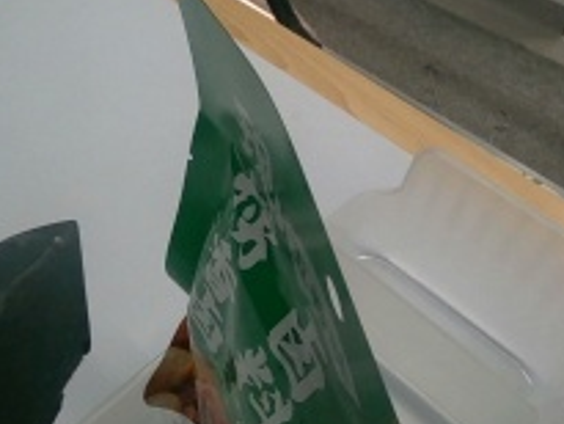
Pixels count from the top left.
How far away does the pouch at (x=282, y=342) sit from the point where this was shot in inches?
Around 5.8in.
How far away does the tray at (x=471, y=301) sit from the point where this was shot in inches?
Around 13.4in.
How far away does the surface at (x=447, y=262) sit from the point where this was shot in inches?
Around 13.2in.
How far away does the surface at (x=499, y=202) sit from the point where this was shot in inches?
Around 11.4in.
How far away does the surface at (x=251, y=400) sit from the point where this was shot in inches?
Around 6.3in.
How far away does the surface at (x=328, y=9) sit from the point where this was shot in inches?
Around 63.8in.
